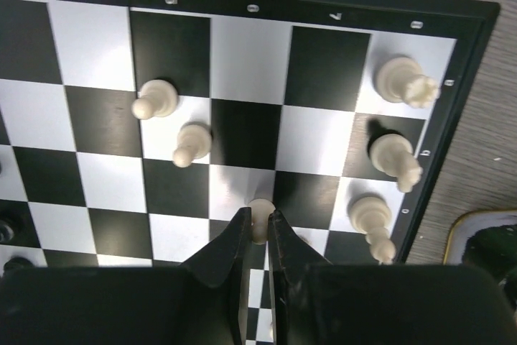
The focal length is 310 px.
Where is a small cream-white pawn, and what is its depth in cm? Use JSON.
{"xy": [261, 210], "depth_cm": 14.6}
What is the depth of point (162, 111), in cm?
12.6
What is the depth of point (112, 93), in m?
0.14
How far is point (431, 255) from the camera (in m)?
0.19
